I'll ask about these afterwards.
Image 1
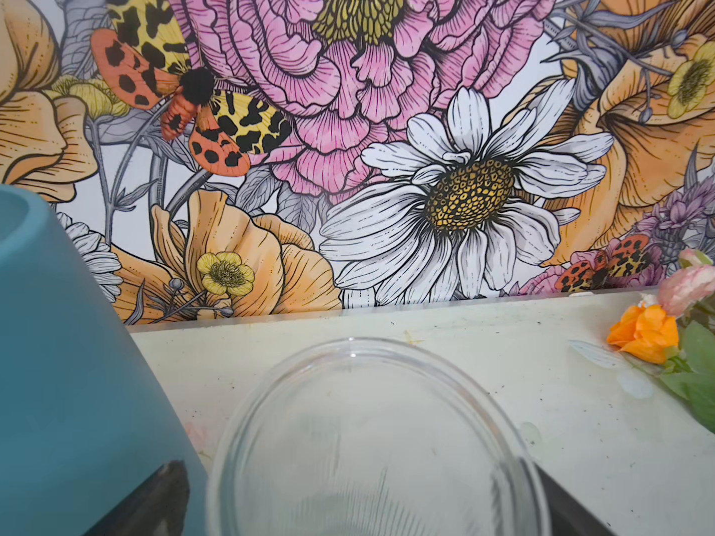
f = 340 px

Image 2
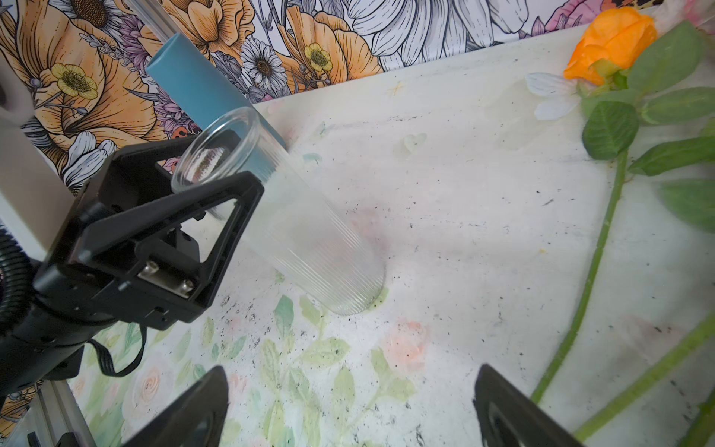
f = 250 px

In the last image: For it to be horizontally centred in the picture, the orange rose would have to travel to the left.
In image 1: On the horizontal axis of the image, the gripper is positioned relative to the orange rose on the left.
